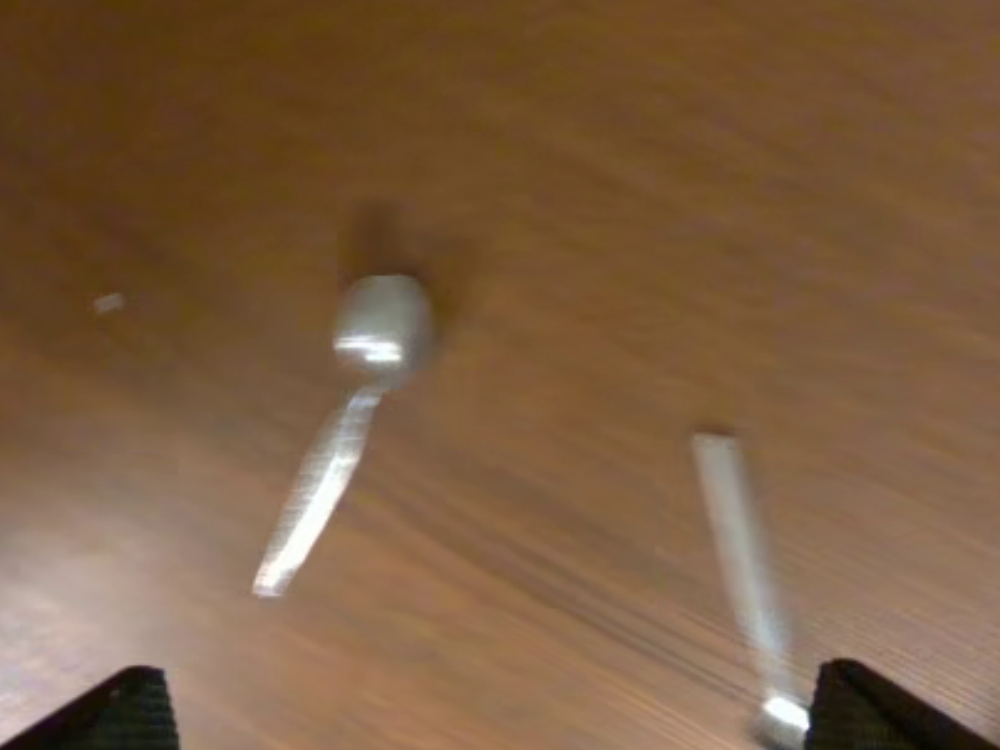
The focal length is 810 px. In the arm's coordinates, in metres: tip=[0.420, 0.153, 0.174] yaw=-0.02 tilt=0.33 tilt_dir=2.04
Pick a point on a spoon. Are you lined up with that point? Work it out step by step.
Spoon: pixel (383, 336)
Spot straight below the gripper: (583, 436)
Offset right in the picture ≈ -0.068 m
Offset up in the picture ≈ 0.033 m
Picture right, in the arm's axes = (cos(yaw), sin(yaw)) = (cos(-0.02), sin(-0.02)) = (1.000, -0.020)
Picture up, in the arm's axes = (-sin(yaw), cos(yaw)) = (0.020, 1.000)
Move = offset right × picture right + offset up × picture up = -0.068 × (1.000, -0.020) + 0.033 × (0.020, 1.000) = (-0.067, 0.034) m
New position = tip + move = (0.420, 0.153) + (-0.067, 0.034) = (0.353, 0.187) m
Length of the move = √((-0.067)² + 0.034²) = 0.075 m
Lined up (within 0.02 m)? 0.075 ≥ 0.02, so no
